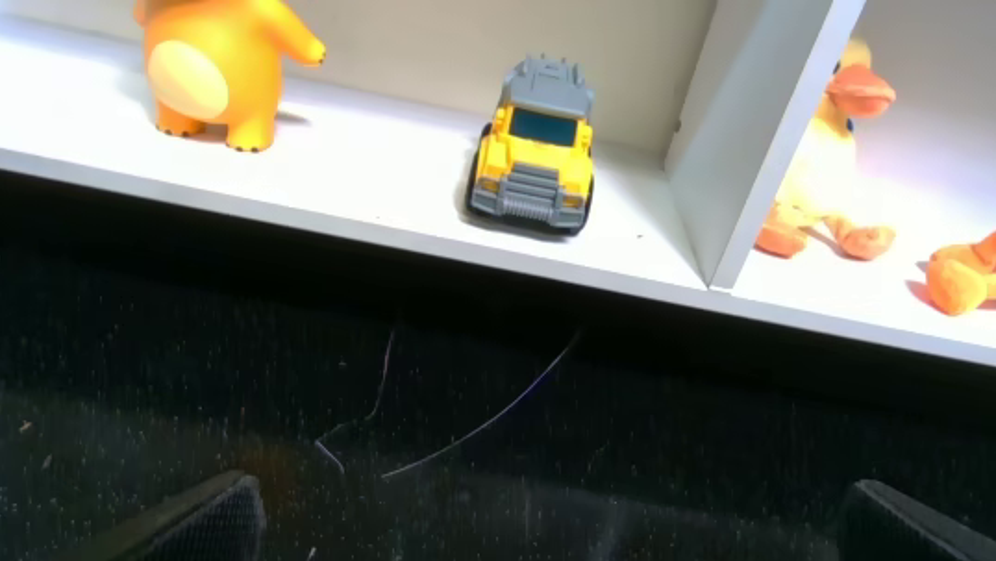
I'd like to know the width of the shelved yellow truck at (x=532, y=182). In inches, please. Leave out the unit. 2.1
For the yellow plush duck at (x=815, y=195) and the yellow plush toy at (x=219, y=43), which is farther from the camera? yellow plush duck
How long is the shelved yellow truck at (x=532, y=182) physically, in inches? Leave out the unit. 3.2
